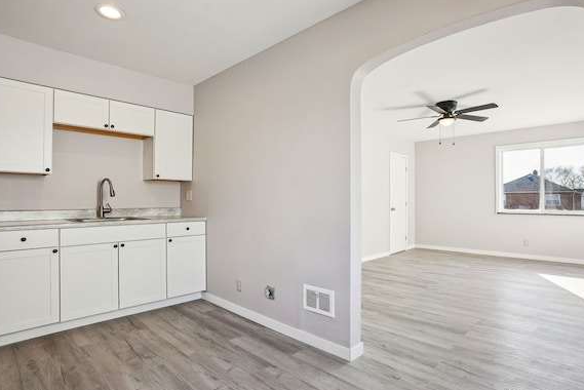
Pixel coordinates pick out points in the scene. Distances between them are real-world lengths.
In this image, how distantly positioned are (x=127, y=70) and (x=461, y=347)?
3880mm

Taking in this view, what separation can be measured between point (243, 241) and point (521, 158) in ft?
19.4

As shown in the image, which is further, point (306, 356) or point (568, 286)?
point (568, 286)

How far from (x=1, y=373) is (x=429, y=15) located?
134 inches

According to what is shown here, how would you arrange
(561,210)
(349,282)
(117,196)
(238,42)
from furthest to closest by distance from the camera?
1. (561,210)
2. (117,196)
3. (238,42)
4. (349,282)

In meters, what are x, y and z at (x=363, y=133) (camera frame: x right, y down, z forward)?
(1.31, -1.12, 5.93)

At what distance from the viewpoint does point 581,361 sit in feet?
7.35

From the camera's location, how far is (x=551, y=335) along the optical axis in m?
2.67

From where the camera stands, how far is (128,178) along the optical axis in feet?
11.4

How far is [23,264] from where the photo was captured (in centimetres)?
237

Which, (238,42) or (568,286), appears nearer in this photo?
(238,42)

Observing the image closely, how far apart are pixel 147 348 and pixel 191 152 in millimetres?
2132

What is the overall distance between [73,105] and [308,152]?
2193 mm

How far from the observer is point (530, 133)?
6.08 metres

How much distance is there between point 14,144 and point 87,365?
186 centimetres

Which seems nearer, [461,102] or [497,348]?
[497,348]

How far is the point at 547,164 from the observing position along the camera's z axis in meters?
6.02

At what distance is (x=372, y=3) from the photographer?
7.04 ft

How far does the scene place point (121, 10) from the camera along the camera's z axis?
88.9 inches

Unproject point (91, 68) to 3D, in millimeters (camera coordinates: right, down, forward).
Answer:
(-1899, -1201, 2995)

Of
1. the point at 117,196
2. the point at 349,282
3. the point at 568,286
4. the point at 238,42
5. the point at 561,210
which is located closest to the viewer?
the point at 349,282

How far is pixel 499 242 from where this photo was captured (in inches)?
252

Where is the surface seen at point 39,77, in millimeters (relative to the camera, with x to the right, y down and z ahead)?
(-2179, -1013, 2711)
